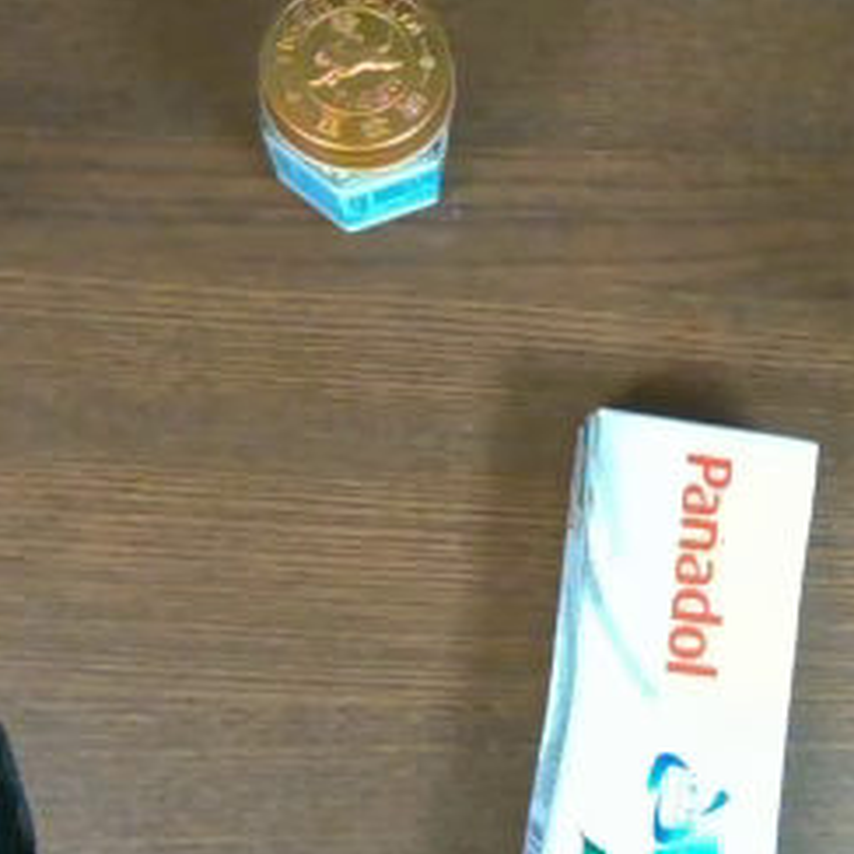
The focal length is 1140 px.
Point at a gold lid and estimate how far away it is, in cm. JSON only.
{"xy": [355, 57], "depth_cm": 23.2}
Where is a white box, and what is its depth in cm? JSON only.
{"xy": [649, 848], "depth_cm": 23.1}
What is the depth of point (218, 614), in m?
0.257
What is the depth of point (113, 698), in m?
0.251
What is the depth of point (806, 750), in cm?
27.0
